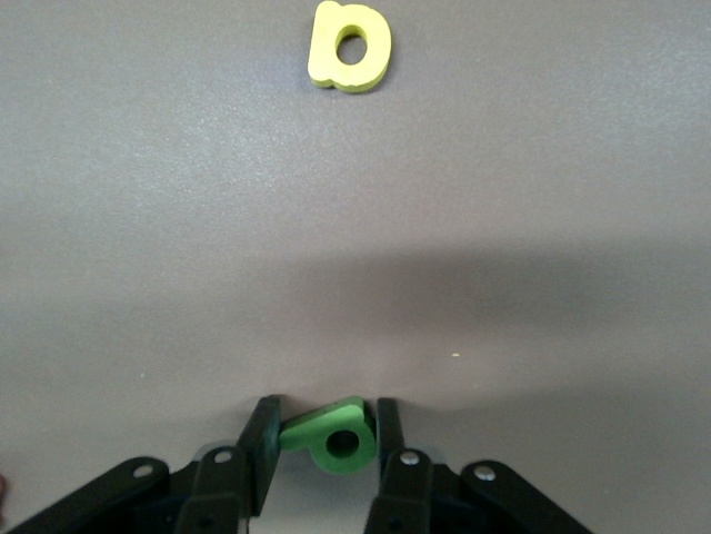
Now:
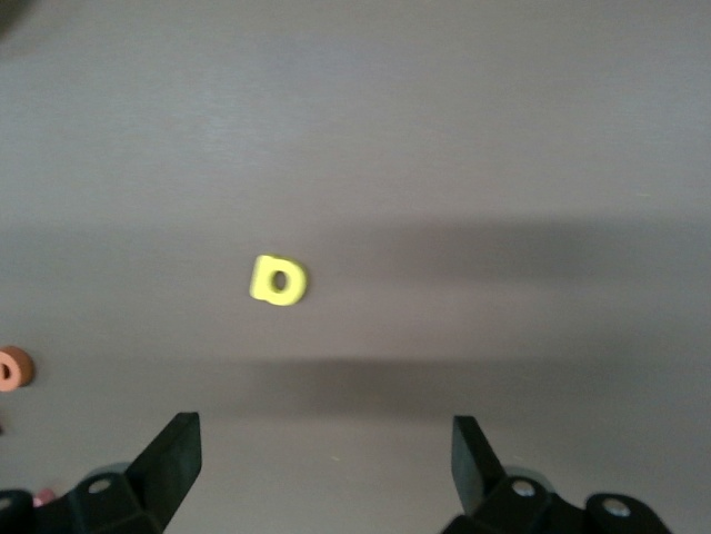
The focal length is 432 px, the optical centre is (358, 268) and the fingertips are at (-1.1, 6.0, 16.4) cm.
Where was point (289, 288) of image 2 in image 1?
[366, 56]
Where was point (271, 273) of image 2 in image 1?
[340, 31]
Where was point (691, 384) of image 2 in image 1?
out of view
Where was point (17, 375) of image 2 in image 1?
out of view
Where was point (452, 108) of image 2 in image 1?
out of view
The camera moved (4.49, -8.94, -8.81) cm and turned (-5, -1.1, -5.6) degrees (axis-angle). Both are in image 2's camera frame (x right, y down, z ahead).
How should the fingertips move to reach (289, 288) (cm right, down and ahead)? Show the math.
In image 1: (366, 56)
Lens distortion: small
Without the rotation = (366, 56) rotated by (5, 1.1, 5.6) degrees = (398, 9)
Disparity in y = 9 − 288 = -279 px
Pixels from centre = 9 − 268 = -259 px
Depth = (focal length × move down − pixels from centre × move ahead) ÷ disparity = (432 × (-8.94) − (-259) × (-8.81)) ÷ (-279) = (-3862.08 − 2281.79) ÷ (-279) = -6143.87 ÷ (-279) = 22.0 cm
Right of the camera = (x − centre x) × depth ÷ focal length = (289 − 358) × 22.0 ÷ 432 = -3.5 cm
Down from the camera = (y − centre y) × depth ÷ focal length = (288 − 268) × 22.0 ÷ 432 = 1.0 cm
Offset = (right, down, depth) − fingertips = (-3.5, 1.0, 22.0) − (-1.1, 6.0, 16.4) = (-2.4, -5.0, 5.6) cm
Would closing now pinch that exact spot? no
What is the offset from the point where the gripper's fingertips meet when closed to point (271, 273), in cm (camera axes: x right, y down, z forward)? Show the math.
In image 1: (340, 31)
Lens distortion: small
Without the rotation = (340, 31) rotated by (5, 1.1, 5.6) degrees = (374, -21)
Disparity in y = -21 − 273 = -294 px
Pixels from centre = -21 − 268 = -289 px
Depth = (focal length × move down − pixels from centre × move ahead) ÷ disparity = (432 × (-8.94) − (-289) × (-8.81)) ÷ (-294) = (-3862.08 − 2546.09) ÷ (-294) = -6408.17 ÷ (-294) = 21.8 cm
Right of the camera = (x − centre x) × depth ÷ focal length = (271 − 358) × 21.8 ÷ 432 = -4.4 cm
Down from the camera = (y − centre y) × depth ÷ focal length = (273 − 268) × 21.8 ÷ 432 = 0.3 cm
Offset = (right, down, depth) − fingertips = (-4.4, 0.3, 21.8) − (-1.1, 6.0, 16.4) = (-3.3, -5.7, 5.4) cm
Would closing now pinch that exact spot? no
